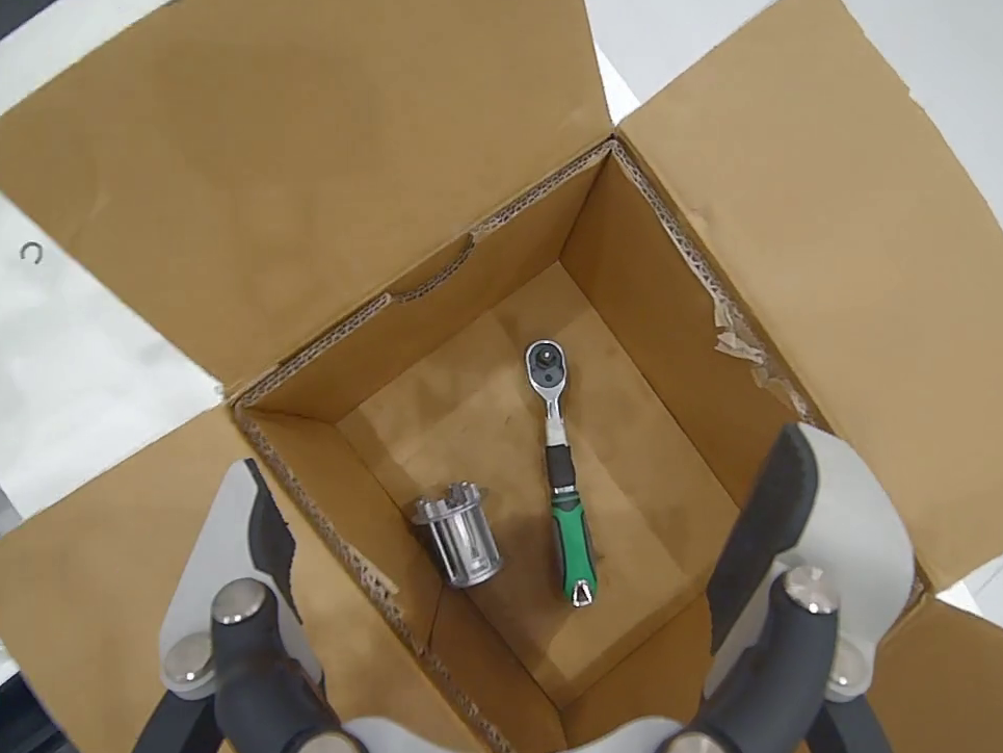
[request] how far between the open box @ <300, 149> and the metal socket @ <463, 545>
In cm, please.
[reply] Around 25.3 centimeters
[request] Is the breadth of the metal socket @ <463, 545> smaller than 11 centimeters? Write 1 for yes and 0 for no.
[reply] 1
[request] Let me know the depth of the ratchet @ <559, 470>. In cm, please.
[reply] Around 38.0 centimeters
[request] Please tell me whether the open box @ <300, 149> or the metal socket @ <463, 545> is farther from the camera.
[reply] The metal socket
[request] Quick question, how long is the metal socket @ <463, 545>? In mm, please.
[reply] Around 65 millimeters
